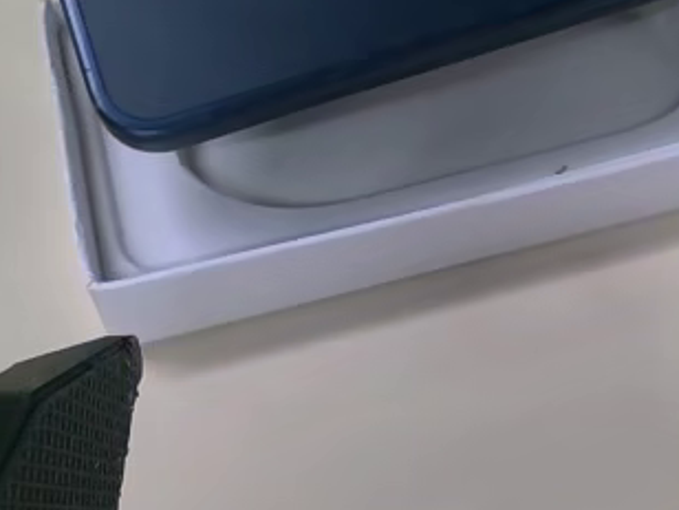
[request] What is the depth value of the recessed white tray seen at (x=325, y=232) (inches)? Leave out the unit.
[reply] 6.9
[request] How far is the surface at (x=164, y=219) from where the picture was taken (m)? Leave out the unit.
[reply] 0.193
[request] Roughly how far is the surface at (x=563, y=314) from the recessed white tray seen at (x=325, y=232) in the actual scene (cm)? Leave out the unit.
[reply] 5.1
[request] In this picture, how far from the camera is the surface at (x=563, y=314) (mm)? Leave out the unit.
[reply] 175
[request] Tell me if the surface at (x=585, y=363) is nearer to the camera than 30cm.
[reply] yes
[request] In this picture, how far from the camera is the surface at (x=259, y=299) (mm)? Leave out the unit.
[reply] 179
